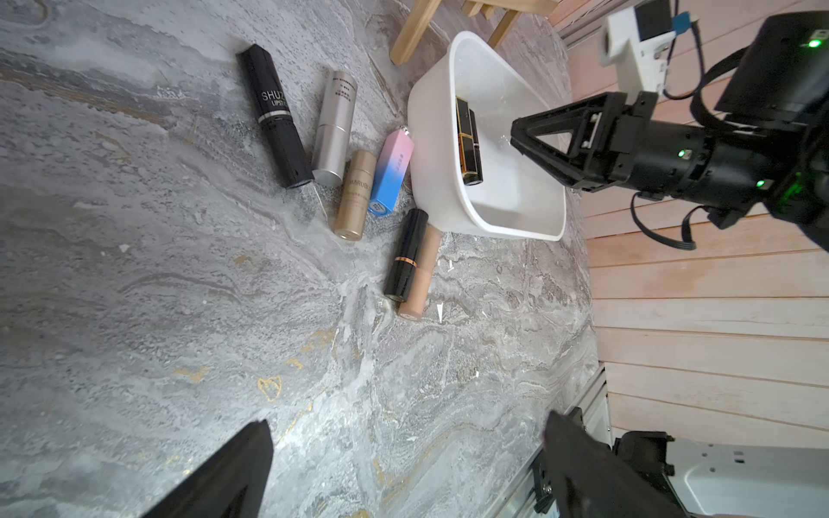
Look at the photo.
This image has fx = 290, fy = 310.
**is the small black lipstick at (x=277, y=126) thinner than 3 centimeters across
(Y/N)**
Y

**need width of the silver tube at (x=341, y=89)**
~2.2 centimeters

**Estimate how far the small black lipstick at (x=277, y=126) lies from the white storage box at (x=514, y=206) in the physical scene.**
~32.0 centimeters

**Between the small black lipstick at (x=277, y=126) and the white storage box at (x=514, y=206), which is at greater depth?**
the white storage box

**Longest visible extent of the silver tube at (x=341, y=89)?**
~7.8 centimeters

